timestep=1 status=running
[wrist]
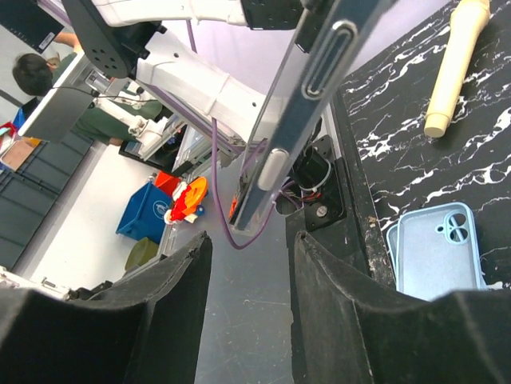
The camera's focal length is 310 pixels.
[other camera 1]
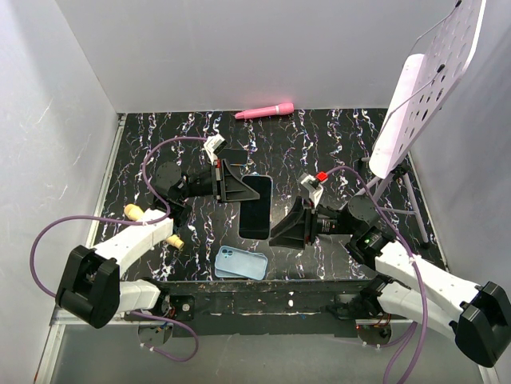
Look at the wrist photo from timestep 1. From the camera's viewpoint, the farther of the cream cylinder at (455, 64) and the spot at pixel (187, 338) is the cream cylinder at (455, 64).
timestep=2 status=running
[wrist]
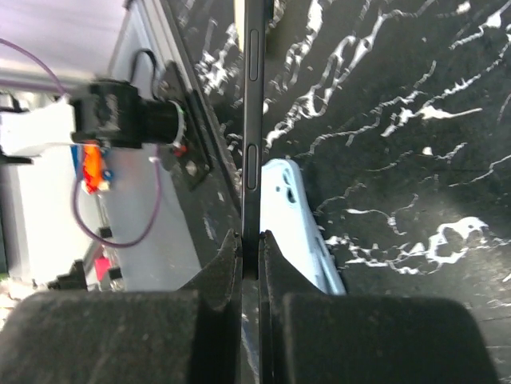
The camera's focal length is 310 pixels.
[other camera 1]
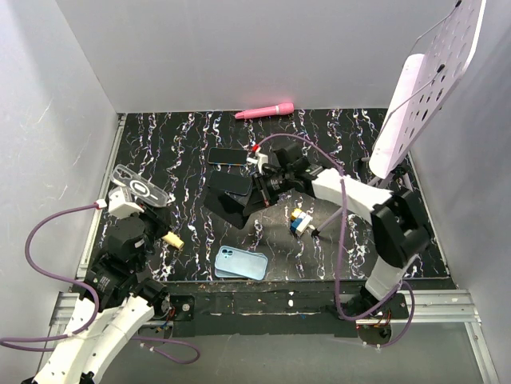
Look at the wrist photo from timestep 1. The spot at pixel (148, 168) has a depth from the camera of 286 cm.
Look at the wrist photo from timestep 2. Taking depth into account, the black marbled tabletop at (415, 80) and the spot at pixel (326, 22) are 10 cm apart.
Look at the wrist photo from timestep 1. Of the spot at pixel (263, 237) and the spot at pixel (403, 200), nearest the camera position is the spot at pixel (403, 200).
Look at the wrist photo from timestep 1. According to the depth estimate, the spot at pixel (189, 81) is 41 cm from the camera.
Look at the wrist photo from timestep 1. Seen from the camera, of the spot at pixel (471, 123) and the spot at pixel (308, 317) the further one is the spot at pixel (471, 123).
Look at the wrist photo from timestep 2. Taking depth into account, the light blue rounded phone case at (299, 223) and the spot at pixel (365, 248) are 6 cm apart.
